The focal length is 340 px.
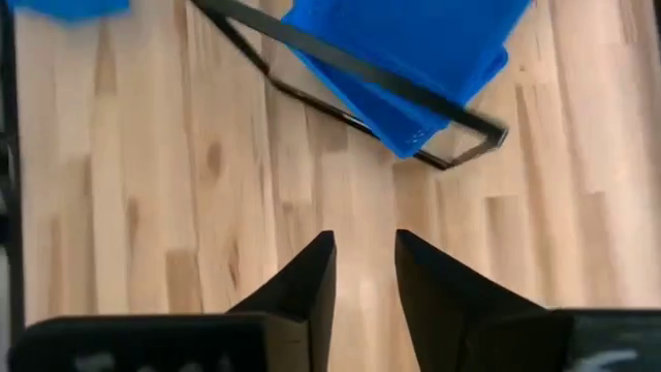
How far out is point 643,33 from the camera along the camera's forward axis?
0.335 m

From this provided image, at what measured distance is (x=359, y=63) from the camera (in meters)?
0.186

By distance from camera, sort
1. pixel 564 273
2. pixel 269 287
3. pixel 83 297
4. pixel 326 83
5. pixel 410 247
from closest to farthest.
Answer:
pixel 269 287, pixel 410 247, pixel 326 83, pixel 564 273, pixel 83 297

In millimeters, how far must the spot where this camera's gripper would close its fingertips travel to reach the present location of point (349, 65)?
117

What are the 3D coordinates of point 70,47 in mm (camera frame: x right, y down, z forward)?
(-331, -172, 411)

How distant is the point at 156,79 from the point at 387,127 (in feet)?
0.976

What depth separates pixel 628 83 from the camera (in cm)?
33.5

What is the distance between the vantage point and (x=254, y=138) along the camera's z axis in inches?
14.90

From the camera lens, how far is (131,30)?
1.322ft

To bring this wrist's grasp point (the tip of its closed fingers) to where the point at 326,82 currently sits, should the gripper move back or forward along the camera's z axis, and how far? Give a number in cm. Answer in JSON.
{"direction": "forward", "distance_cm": 15.6}

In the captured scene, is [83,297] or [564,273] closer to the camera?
[564,273]

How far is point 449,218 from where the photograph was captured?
0.351 metres

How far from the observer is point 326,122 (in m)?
0.370

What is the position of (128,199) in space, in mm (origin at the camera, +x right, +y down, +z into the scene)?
(-247, 16, 392)

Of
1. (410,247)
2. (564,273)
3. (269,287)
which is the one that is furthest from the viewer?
(564,273)

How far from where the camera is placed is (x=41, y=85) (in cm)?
41.3

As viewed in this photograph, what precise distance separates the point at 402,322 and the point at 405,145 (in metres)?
0.197

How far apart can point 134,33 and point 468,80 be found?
39.1 centimetres

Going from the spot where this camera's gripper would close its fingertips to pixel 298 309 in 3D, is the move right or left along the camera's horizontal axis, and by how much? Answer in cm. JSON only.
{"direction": "left", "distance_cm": 1.7}

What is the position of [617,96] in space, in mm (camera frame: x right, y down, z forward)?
(282, -90, 336)

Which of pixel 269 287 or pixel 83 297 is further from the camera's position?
pixel 83 297

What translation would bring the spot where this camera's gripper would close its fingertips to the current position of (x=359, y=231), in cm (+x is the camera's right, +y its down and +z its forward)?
(1.3, 3.1, 25.2)

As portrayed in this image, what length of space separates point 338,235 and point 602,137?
0.287 metres

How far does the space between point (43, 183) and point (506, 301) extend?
0.520m

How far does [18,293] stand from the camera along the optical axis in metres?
0.403

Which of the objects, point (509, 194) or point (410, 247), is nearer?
point (410, 247)
